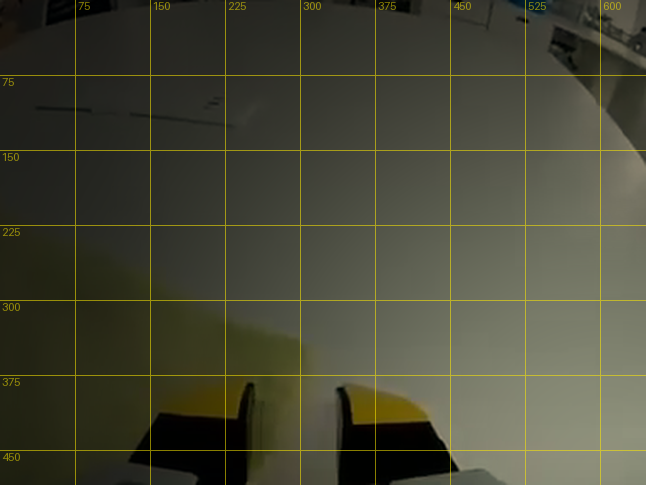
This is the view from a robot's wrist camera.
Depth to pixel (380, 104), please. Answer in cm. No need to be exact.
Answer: 30 cm
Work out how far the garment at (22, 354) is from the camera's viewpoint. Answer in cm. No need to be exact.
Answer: 12 cm
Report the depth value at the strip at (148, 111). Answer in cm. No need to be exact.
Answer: 28 cm
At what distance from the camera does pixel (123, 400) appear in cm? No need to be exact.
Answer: 11 cm
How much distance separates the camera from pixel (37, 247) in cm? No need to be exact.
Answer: 16 cm
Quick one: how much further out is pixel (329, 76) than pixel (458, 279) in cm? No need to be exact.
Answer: 17 cm
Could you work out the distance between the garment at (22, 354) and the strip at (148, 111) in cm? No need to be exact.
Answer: 24 cm
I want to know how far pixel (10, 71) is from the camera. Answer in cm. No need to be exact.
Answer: 43 cm
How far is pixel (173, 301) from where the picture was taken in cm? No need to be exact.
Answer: 15 cm
